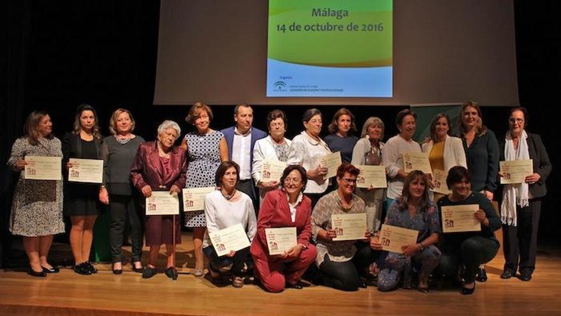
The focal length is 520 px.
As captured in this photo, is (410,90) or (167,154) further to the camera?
(410,90)

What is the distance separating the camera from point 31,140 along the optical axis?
14.3ft

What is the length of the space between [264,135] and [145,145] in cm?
108

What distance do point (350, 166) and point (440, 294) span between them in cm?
120

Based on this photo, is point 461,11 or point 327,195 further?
point 461,11

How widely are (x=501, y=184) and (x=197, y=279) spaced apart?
2.89 meters

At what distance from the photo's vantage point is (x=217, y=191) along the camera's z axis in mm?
4184

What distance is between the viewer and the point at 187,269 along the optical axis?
474 centimetres

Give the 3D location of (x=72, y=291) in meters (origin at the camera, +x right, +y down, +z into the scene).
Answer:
(-1.58, 1.01, 3.90)

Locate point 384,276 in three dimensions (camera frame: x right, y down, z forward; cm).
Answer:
(82, 93, 406)

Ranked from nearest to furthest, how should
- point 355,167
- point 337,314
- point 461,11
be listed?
point 337,314
point 355,167
point 461,11

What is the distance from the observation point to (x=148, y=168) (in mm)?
4383

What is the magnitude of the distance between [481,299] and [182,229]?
445cm

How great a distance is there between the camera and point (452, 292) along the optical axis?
404cm

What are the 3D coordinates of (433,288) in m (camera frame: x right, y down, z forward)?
(1.23, 1.05, 4.14)

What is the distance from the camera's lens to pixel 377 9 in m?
5.82

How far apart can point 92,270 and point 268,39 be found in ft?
10.2

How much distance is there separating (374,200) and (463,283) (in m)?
0.96

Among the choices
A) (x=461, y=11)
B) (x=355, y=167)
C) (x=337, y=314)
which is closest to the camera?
(x=337, y=314)

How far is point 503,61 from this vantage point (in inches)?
222

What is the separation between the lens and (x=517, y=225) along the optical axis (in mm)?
4621

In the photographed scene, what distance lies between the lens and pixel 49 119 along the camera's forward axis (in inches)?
175
